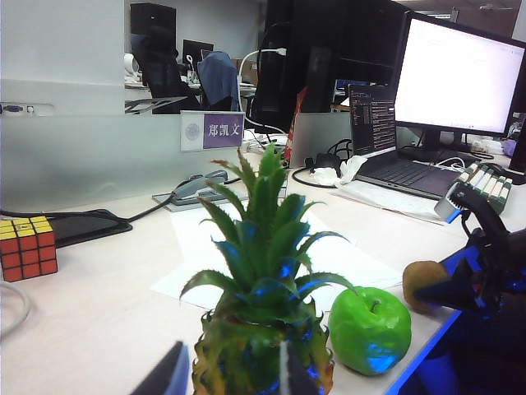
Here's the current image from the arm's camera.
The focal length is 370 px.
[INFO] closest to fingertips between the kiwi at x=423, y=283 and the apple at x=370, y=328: apple
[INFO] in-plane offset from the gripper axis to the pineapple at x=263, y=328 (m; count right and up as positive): (0.004, -0.099)
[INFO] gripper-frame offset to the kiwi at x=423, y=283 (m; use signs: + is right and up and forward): (0.190, -0.227, 0.281)
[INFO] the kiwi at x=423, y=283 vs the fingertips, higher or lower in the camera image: higher
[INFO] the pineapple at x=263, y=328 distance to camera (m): 0.226
